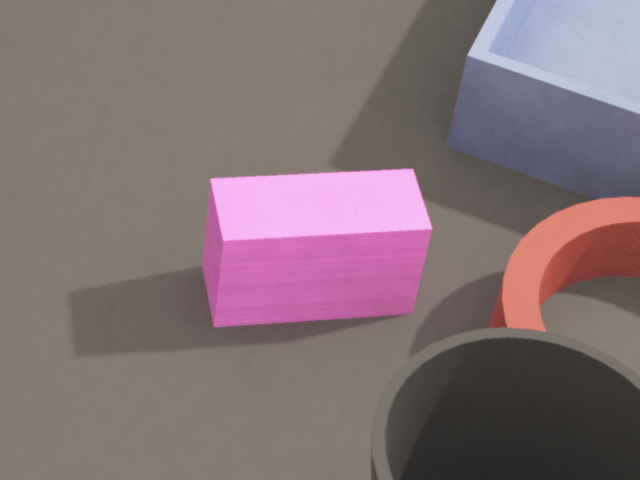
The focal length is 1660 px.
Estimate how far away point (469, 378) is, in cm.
38.7
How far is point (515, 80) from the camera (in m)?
0.517
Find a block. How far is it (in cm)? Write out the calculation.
Pixel: (314, 246)
Endpoints: (203, 253), (428, 242)
Apparent size = sqrt((428 - 203)^2 + (253 - 242)^2) = 225 px
Real size ≈ 6.6 cm
Distance from the camera = focal length * real size / apparent size = 1660 * 6.6 / 225 = 48.7 cm
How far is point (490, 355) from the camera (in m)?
0.385
